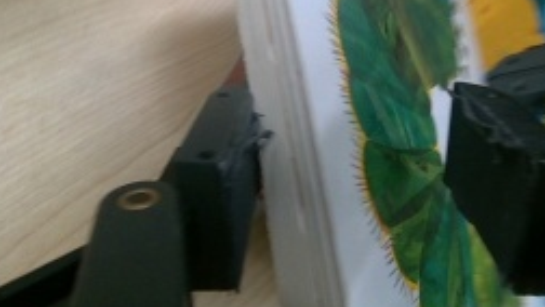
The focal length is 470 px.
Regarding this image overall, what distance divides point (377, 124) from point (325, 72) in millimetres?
35

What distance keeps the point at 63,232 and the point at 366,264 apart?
0.361ft

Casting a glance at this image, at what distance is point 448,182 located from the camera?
99 mm

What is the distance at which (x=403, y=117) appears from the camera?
140mm

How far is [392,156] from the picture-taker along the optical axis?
0.132 m

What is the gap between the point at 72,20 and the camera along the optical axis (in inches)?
7.04

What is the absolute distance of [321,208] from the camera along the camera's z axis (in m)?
0.095

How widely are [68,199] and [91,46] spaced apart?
0.188 feet

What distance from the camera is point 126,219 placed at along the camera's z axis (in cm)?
7.0

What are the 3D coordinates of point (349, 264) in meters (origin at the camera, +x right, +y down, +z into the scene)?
(0.018, 0.026, 0.111)

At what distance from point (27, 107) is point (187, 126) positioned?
0.056m

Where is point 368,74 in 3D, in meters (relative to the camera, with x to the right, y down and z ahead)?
(0.028, -0.023, 0.132)

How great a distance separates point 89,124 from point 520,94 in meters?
0.163

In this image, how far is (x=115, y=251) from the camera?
0.210 ft

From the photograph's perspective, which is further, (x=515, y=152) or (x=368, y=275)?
(x=368, y=275)

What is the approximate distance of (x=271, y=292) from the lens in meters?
0.190

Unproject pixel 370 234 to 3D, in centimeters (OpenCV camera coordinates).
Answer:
(2.5, 2.0, 11.9)

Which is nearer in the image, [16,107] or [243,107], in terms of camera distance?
[243,107]

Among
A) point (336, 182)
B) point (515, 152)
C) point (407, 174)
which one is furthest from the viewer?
point (407, 174)

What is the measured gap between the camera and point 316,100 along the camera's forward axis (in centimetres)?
9.7

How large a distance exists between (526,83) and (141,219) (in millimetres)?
162

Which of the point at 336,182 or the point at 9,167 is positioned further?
the point at 9,167

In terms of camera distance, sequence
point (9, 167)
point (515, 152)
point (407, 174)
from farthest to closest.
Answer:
point (9, 167) > point (407, 174) > point (515, 152)
